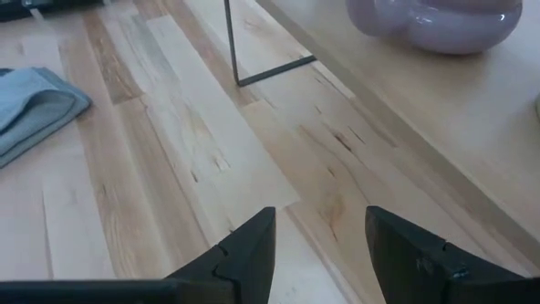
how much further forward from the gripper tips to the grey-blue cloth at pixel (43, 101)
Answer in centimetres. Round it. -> 24cm in the pointing direction.
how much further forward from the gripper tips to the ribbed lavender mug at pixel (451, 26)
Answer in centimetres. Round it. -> 9cm in the pointing direction.
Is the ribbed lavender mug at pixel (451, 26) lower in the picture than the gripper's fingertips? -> No.
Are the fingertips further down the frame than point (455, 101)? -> Yes.
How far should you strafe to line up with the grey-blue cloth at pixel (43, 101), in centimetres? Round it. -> About 29cm left.
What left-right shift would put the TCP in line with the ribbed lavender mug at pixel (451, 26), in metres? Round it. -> Maybe 0.08m right.
